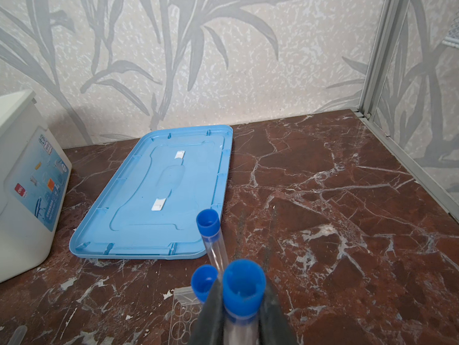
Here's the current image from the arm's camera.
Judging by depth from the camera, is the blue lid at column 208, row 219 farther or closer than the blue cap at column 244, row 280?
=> farther
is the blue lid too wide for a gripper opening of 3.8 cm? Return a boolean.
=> false
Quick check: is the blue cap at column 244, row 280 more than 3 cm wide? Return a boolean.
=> false
